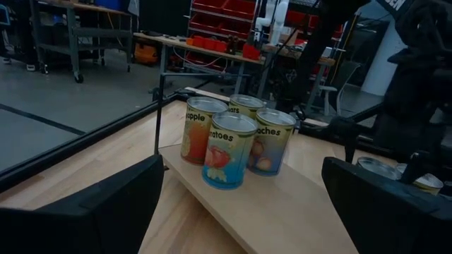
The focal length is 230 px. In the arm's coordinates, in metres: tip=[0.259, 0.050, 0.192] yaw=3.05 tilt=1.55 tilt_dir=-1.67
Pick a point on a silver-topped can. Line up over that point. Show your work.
Silver-topped can: at (277, 123)
Going straight down, the gripper lands: below the picture
Gap right in the picture ≈ 0.078 m
Gap up in the picture ≈ 0.241 m
Picture right, in the arm's axes = (cos(yaw), sin(yaw)) = (cos(3.05), sin(3.05)) = (-0.996, 0.091)
Picture up, in the arm's axes = (-sin(yaw), cos(yaw)) = (-0.091, -0.996)
Move = gap right * picture right + gap up * picture up = 0.078 * (-0.996, 0.091) + 0.241 * (-0.091, -0.996) = (-0.100, -0.233) m
Goal = tip + move = (0.259, 0.050) + (-0.100, -0.233) = (0.159, -0.183) m
Length of the move = sqrt((-0.100)^2 + (-0.233)^2) = 0.254 m
Lined up before moving (within 0.02 m)? 0.254 >= 0.02, so no
